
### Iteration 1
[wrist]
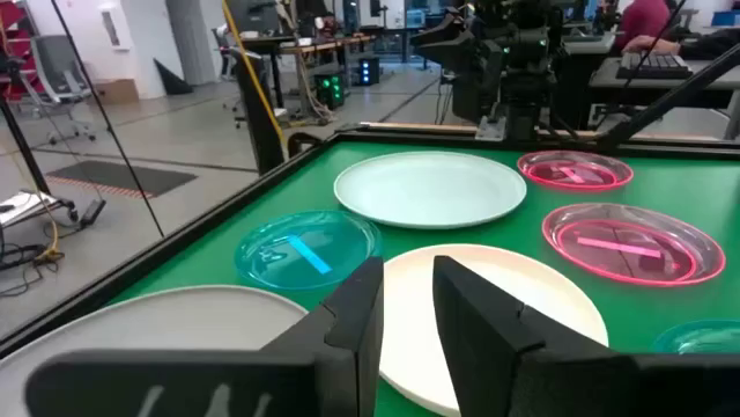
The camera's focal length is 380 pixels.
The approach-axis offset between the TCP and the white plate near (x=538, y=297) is 18.0 centimeters.
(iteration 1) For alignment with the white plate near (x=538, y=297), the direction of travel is right.

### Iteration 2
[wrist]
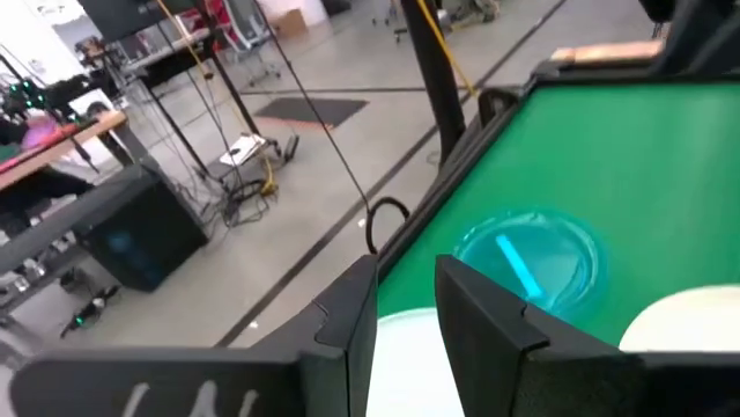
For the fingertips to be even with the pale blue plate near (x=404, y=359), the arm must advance 18.0 centimeters.
